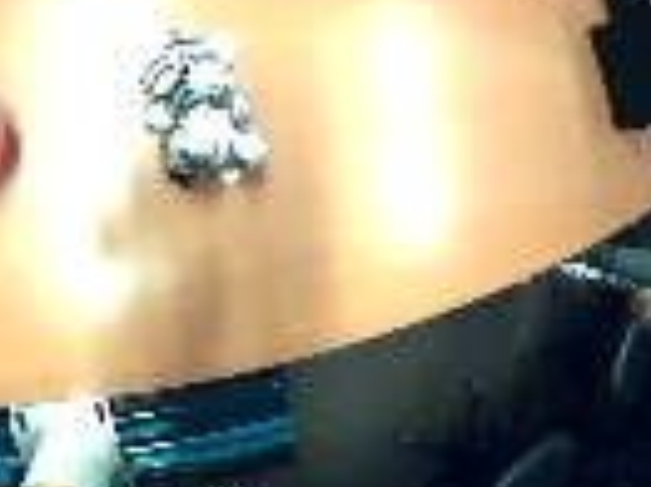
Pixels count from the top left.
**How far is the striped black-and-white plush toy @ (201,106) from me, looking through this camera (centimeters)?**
34.4

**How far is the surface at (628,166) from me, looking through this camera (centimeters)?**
82.1

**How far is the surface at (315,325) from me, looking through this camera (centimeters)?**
47.7

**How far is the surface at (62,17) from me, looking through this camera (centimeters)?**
31.2

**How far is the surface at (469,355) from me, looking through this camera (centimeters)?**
165.9

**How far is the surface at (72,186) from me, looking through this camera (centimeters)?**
34.4

